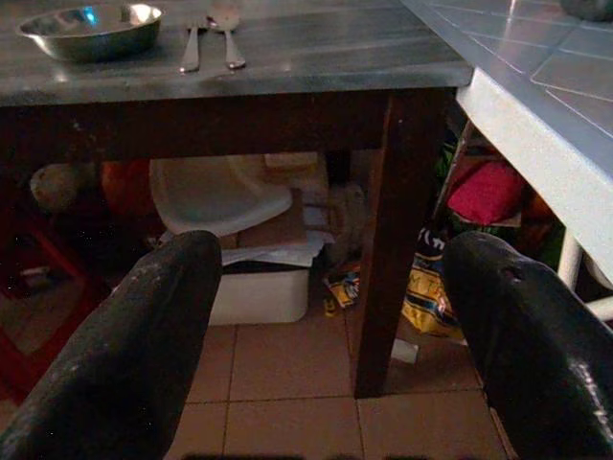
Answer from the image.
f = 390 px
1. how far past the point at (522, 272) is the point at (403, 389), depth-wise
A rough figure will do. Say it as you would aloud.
seventy-six centimetres
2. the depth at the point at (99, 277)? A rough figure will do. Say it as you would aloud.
ninety-five centimetres
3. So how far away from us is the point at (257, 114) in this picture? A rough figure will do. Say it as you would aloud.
thirty-seven centimetres
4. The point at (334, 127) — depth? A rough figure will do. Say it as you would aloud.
thirty-nine centimetres
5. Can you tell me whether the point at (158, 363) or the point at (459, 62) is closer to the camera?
the point at (158, 363)
